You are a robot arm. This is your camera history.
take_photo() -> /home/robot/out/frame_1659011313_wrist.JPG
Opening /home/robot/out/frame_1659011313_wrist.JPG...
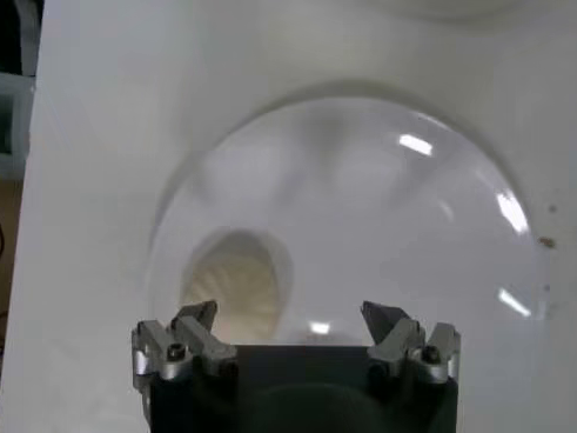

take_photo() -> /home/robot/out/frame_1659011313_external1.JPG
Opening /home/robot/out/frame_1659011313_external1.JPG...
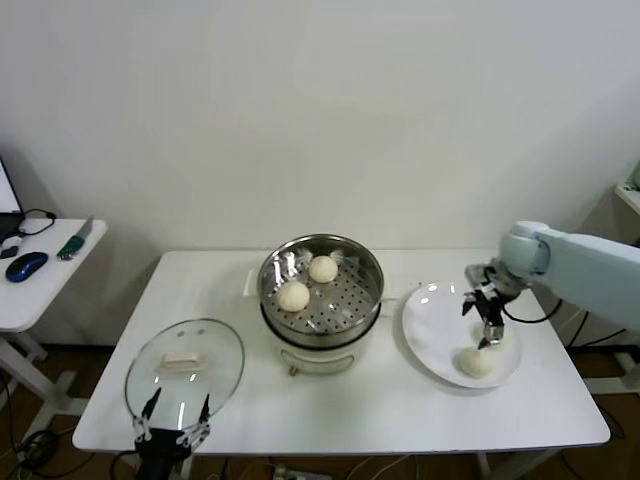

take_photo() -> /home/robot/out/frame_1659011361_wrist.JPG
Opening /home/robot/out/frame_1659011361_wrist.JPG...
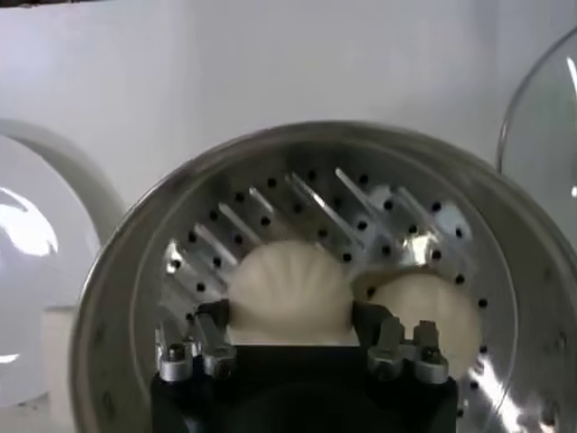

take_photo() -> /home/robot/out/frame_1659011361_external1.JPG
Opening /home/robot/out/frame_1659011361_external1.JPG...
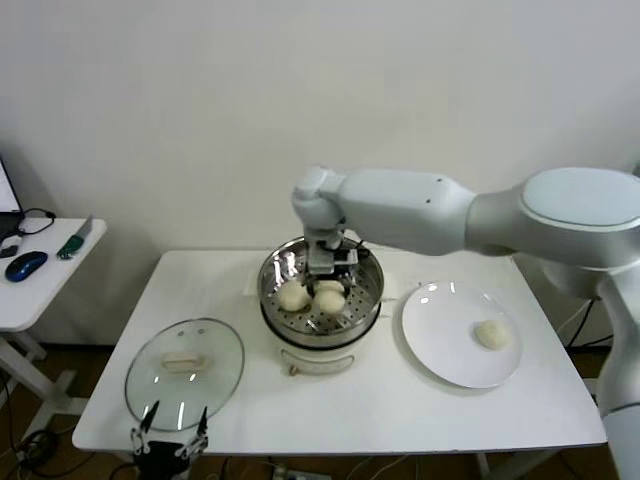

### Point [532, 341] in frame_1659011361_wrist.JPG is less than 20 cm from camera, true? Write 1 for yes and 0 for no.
0

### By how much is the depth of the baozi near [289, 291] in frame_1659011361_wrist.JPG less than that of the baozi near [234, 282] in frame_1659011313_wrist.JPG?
8.4 cm

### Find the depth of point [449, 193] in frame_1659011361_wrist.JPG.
26.6 cm

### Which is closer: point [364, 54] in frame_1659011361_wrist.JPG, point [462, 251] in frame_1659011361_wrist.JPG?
point [462, 251] in frame_1659011361_wrist.JPG

